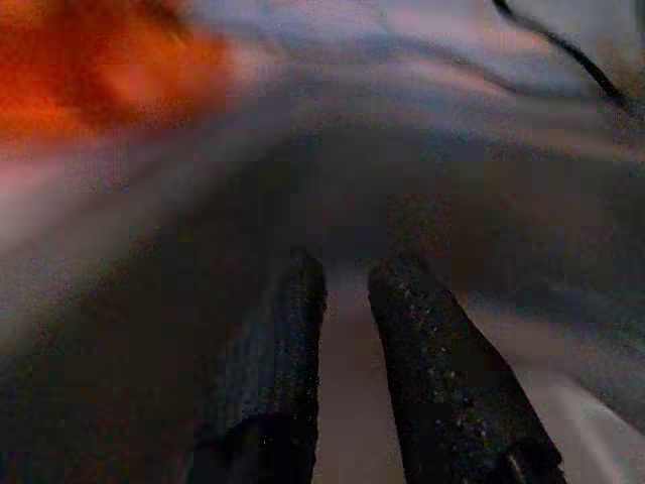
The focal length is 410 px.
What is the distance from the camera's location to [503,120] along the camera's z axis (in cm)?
27.4

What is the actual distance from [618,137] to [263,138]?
23.3 cm

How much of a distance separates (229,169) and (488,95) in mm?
209

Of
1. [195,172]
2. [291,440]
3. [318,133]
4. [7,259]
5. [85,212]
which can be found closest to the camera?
[291,440]

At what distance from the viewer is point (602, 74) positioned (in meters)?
0.293

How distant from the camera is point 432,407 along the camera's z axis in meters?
0.061

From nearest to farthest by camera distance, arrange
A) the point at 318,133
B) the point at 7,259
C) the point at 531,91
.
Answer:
1. the point at 7,259
2. the point at 318,133
3. the point at 531,91

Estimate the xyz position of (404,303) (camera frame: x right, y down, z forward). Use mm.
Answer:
(15, 12, 75)

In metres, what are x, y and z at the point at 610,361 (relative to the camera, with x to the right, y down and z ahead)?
(0.230, 0.097, 0.321)

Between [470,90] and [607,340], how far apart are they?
0.740 ft

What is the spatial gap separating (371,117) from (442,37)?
0.358 ft

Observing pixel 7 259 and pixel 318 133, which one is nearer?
pixel 7 259

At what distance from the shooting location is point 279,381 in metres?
0.061

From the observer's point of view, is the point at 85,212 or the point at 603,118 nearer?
the point at 85,212

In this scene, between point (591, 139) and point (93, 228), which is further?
point (591, 139)

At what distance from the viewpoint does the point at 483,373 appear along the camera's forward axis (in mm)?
62

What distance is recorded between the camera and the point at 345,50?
34.2cm

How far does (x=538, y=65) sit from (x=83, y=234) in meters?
0.321

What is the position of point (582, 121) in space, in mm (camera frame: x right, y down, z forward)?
(182, -82, 282)

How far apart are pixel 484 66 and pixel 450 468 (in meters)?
0.326

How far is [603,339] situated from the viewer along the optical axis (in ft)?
1.057

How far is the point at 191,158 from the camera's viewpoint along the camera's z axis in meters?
0.194

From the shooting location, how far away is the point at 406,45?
12.92 inches
